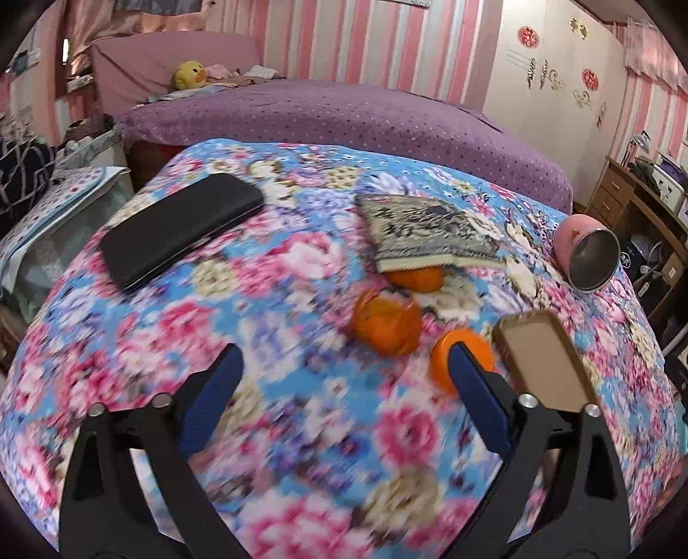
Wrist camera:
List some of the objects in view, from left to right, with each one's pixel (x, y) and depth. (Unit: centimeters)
- black case: [138, 249], 15.7 cm
- yellow plush toy: [191, 74], 108.7 cm
- purple bed: [383, 109], 82.4 cm
- orange fruit: [391, 326], 13.2 cm
- patterned cloth pouch: [406, 232], 17.7 cm
- orange fruit: [428, 279], 17.4 cm
- brown rectangular tray: [541, 360], 14.1 cm

